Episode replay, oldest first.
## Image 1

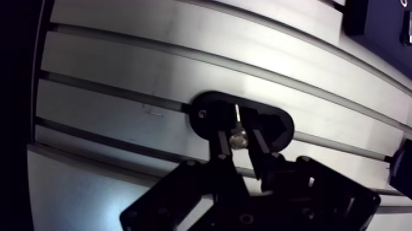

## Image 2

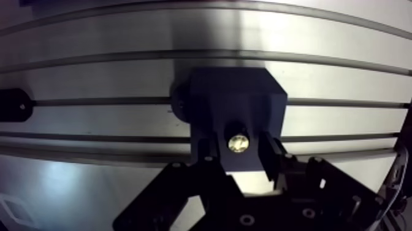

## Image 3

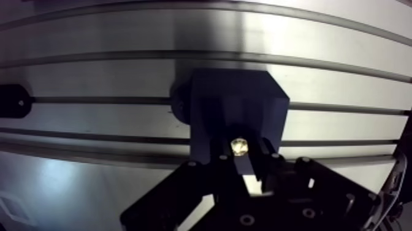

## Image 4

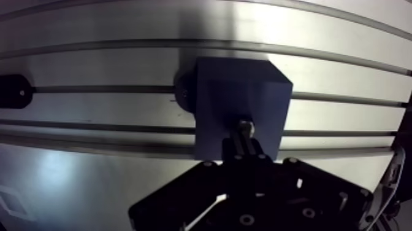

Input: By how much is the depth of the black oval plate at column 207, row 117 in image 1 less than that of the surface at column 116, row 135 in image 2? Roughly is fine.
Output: 6 centimeters
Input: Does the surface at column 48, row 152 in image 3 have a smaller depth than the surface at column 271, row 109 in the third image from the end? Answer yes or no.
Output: no
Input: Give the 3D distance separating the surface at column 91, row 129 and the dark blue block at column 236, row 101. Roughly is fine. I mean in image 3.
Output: 19 centimeters
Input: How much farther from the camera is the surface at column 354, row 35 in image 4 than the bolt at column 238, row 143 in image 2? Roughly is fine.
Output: 3 centimeters
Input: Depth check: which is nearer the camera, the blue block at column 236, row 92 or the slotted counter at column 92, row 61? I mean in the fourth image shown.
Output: the blue block
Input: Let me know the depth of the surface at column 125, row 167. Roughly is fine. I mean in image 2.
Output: 28 centimeters
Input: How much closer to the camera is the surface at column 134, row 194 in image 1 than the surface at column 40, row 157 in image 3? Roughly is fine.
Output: 6 centimeters
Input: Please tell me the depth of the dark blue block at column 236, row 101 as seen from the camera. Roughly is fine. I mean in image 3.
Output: 17 centimeters
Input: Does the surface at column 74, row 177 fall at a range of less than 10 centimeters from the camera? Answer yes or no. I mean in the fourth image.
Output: no
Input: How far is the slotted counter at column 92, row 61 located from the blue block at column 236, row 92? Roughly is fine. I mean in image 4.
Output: 16 centimeters
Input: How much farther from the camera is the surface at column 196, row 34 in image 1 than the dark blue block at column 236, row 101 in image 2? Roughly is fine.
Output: 3 centimeters
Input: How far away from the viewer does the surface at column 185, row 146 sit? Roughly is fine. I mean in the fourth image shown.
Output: 28 centimeters
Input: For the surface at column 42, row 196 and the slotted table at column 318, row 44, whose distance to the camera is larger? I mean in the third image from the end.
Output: the surface at column 42, row 196
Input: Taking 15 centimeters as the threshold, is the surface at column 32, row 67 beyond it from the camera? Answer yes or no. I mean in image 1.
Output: yes
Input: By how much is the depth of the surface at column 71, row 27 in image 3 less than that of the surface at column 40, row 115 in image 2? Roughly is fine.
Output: 5 centimeters
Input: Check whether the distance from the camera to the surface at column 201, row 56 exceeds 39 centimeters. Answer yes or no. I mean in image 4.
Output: no
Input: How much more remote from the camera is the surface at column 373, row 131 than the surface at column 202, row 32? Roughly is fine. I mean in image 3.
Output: 5 centimeters
